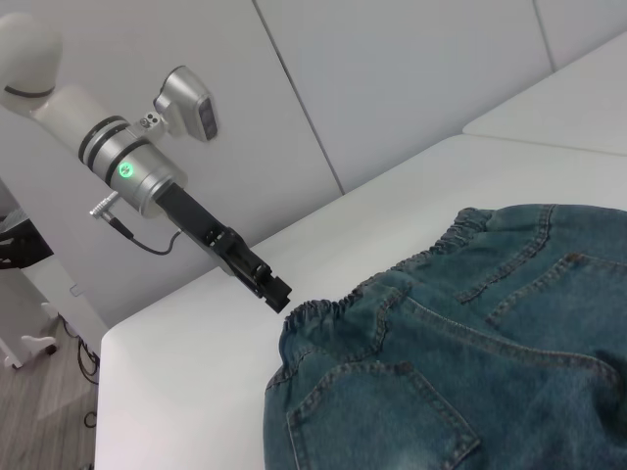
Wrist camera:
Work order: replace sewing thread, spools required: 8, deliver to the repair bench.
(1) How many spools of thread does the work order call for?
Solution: The work order calls for 8 spools of thread.
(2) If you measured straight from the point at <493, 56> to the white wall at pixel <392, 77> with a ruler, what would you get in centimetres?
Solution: 16.7
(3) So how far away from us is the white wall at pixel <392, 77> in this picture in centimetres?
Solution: 86.3
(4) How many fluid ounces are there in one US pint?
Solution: 16 fluid ounces
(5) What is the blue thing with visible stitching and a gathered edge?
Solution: A denim garment with an elastic waist
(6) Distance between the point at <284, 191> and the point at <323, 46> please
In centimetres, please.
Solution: 20.9
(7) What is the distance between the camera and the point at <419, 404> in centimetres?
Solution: 40.0
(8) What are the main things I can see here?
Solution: Denim garment, robot arm, white table, wall
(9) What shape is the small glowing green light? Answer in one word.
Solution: Round
